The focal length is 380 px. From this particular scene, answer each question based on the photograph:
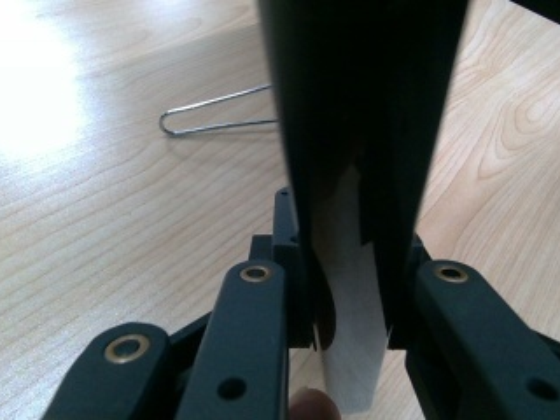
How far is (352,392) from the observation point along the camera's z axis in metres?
0.098

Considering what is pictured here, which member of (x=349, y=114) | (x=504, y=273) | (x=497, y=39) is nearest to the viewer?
(x=349, y=114)

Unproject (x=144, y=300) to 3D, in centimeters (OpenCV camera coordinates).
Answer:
(-5.0, 3.3, 14.2)

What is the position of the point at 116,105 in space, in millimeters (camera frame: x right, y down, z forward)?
(-87, -56, 206)

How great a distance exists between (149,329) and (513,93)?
33.7cm

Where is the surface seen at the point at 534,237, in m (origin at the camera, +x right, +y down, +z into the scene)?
(0.138, 0.015, 0.200)

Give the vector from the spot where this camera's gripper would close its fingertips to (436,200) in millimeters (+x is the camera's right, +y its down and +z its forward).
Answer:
(72, -7, 93)

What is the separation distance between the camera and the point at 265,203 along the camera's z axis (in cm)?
18.1

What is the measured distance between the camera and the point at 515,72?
326 mm

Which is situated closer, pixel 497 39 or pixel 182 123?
pixel 182 123

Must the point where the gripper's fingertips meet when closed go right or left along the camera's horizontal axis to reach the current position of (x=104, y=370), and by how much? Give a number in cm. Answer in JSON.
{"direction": "left", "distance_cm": 3.9}

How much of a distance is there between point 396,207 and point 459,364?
0.088ft

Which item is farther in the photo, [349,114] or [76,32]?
[76,32]

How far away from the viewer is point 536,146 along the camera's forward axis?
257 millimetres

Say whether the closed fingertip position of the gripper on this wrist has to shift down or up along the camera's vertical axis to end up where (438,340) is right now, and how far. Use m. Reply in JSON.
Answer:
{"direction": "down", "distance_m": 0.021}

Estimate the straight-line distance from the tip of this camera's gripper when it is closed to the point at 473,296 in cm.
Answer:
5.0

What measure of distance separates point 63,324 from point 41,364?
0.014 meters

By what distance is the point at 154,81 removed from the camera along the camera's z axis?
22.5 cm

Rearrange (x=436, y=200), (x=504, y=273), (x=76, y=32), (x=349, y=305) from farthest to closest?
(x=76, y=32) → (x=436, y=200) → (x=504, y=273) → (x=349, y=305)

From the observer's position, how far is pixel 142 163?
184 mm

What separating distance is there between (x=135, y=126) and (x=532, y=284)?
213 mm

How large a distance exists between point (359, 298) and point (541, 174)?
0.231m

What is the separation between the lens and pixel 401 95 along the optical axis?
0.042 m

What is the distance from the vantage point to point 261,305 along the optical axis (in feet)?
0.222

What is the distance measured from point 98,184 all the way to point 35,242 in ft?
0.116

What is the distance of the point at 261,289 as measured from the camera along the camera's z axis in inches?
2.85

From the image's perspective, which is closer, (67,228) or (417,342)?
(417,342)
